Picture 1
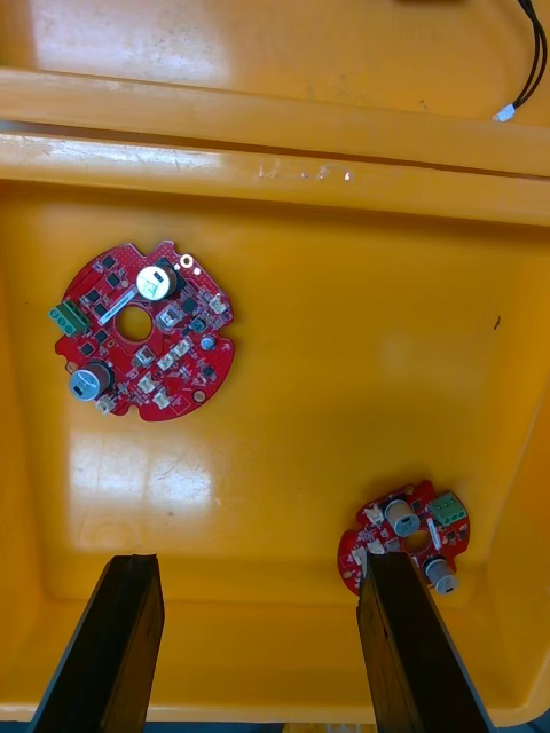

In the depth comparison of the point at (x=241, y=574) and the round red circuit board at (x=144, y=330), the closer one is the round red circuit board at (x=144, y=330).
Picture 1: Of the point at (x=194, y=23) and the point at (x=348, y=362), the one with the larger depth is the point at (x=348, y=362).
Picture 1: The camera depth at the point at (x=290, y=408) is 25.7 centimetres.
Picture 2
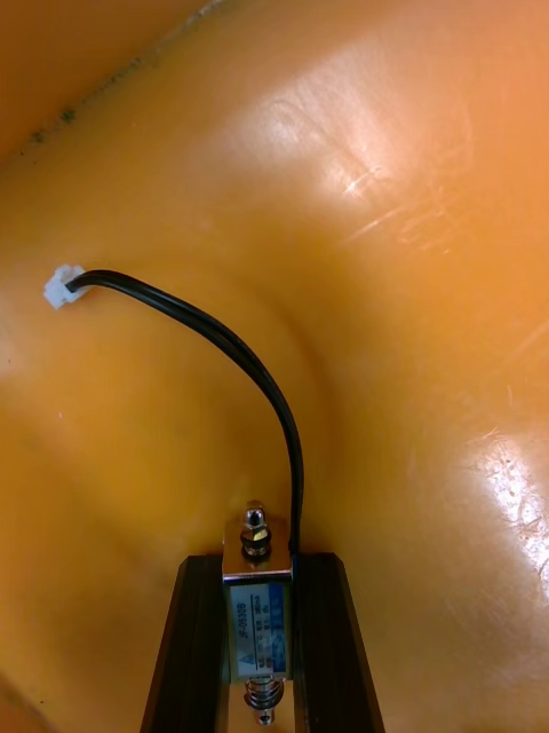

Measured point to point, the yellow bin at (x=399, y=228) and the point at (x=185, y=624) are 8.0 centimetres apart.
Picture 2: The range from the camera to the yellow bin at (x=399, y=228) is 7.9 centimetres.
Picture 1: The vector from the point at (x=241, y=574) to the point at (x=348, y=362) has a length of 16.6 centimetres.
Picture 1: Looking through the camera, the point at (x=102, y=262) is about 22.2 centimetres away.
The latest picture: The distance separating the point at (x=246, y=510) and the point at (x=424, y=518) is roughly 3.8 centimetres.
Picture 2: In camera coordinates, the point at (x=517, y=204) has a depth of 7.7 centimetres.
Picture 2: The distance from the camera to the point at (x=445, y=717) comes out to 11.2 centimetres.
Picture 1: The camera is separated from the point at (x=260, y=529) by 28.9 centimetres.
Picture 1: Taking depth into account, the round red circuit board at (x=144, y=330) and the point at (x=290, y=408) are 9.1 centimetres apart.
